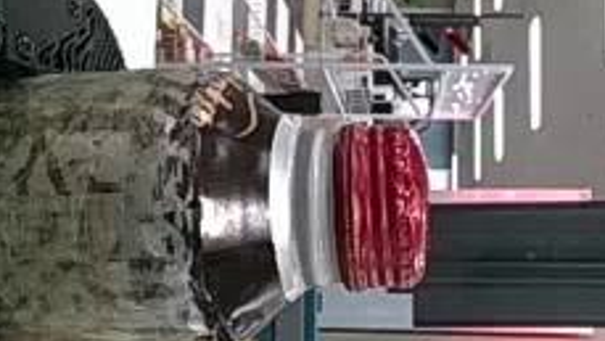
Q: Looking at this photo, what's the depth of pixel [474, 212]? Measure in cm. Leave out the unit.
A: 157.2
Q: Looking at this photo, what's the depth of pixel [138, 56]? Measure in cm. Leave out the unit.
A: 75.8
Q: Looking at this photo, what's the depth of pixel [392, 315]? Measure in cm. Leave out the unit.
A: 222.4
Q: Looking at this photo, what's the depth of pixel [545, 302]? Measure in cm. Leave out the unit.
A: 146.5
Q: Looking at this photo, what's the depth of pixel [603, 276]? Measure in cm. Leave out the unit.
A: 137.5
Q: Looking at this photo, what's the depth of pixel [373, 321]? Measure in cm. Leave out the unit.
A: 223.2
